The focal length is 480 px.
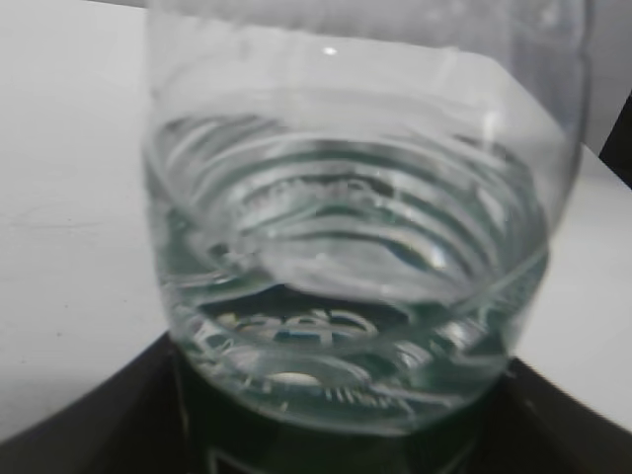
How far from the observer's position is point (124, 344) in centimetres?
14.8

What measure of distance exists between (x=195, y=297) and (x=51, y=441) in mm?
100

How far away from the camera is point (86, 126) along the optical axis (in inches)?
10.22

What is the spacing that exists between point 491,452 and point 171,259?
5.17 inches

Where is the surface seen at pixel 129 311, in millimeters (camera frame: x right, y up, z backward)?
(-60, -29, -158)

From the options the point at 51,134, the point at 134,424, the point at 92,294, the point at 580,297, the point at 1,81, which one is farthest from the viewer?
the point at 1,81

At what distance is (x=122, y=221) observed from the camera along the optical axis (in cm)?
19.7

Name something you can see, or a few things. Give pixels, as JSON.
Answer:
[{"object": "bottle", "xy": [355, 247]}]

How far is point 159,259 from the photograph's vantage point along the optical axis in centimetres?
18.4

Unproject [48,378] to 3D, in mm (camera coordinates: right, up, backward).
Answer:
(-73, -43, -135)

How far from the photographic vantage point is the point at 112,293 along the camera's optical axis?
0.163 meters

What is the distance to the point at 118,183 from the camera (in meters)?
0.219

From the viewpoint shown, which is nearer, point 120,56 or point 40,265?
point 40,265

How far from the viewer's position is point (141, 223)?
0.647 ft

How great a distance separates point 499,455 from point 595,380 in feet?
0.311

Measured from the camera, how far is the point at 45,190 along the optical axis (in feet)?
0.682

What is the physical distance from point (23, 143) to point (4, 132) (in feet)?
0.053

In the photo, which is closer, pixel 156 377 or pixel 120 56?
pixel 156 377
